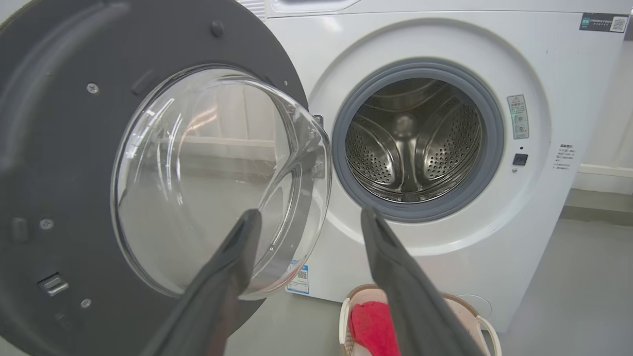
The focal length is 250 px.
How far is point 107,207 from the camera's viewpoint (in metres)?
0.197

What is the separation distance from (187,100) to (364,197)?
0.446 m

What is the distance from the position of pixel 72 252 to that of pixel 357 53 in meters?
0.499

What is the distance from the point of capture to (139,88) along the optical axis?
0.644 ft

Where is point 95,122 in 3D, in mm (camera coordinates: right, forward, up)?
(-162, 181, 41)

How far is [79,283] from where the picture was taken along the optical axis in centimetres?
18.5

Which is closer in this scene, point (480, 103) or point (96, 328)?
point (96, 328)

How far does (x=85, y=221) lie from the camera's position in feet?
0.608

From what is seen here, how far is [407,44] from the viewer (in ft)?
1.493

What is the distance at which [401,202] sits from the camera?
1.876ft

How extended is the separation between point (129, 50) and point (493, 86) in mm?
517

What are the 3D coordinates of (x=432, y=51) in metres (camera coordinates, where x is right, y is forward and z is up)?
(0.206, 0.445, 0.225)

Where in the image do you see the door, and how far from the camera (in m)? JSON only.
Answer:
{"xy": [51, 145], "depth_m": 0.163}

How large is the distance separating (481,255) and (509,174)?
185 mm

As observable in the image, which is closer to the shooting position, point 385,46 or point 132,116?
point 132,116

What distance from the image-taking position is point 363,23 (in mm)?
456

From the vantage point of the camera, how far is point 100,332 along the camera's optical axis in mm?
200

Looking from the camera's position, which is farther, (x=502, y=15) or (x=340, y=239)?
(x=340, y=239)
